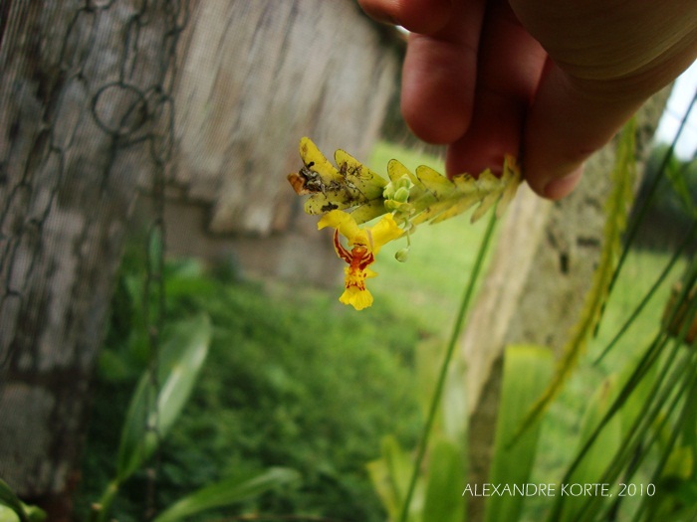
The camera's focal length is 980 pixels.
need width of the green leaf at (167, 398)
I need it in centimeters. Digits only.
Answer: 3.6
